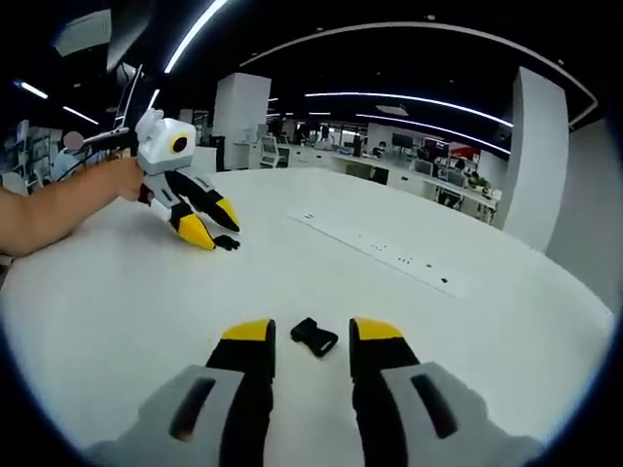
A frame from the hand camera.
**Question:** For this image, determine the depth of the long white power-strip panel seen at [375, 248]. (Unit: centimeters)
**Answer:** 28

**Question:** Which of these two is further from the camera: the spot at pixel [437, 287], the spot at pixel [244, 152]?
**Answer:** spot at pixel [244, 152]

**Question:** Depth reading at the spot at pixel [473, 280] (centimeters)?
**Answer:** 22

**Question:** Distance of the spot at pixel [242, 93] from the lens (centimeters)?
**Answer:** 363

